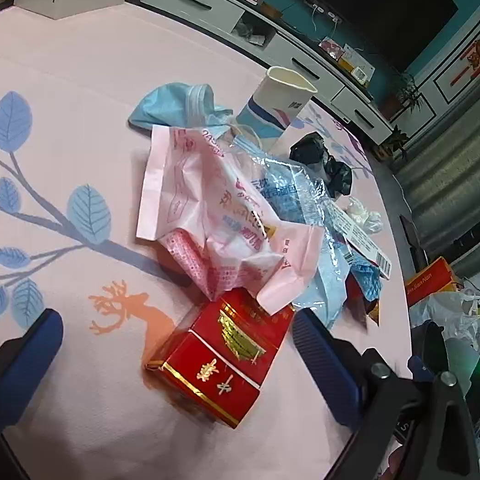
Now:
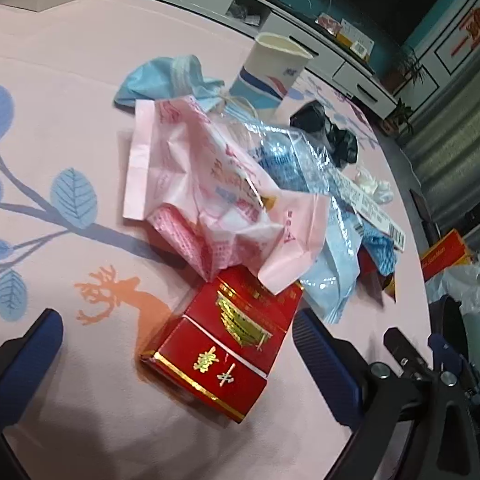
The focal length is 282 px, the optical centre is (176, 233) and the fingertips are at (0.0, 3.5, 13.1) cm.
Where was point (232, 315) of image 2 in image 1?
[232, 331]
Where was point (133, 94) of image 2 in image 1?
[148, 117]
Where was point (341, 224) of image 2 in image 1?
[332, 253]
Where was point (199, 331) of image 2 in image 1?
[203, 344]
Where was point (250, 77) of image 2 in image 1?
[257, 108]
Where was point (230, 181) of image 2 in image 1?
[237, 212]
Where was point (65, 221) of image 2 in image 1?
[80, 236]
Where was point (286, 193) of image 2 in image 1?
[285, 224]
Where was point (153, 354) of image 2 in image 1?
[162, 363]
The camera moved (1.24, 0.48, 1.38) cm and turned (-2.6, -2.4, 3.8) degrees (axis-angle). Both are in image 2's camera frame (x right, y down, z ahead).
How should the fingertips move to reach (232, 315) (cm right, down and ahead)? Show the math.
Match in image 1: (232, 331)
Lens distortion: too large to triangulate
Depth: about 13.4 cm
Right of the camera: about 2.8 cm
Down from the camera: about 4.1 cm
Offset = (right, down, depth) - fingertips = (2.8, 4.1, 13.4) - (0.0, 3.5, 13.1) = (2.8, 0.6, 0.3) cm
Between the fingers? maybe
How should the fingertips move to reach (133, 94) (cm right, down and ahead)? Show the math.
Match in image 1: (148, 117)
Lens distortion: too large to triangulate
Depth: about 19.5 cm
Right of the camera: about -3.3 cm
Down from the camera: about -10.6 cm
Offset = (right, down, depth) - fingertips = (-3.3, -10.6, 19.5) - (0.0, 3.5, 13.1) = (-3.3, -14.1, 6.4) cm
Between the fingers? no
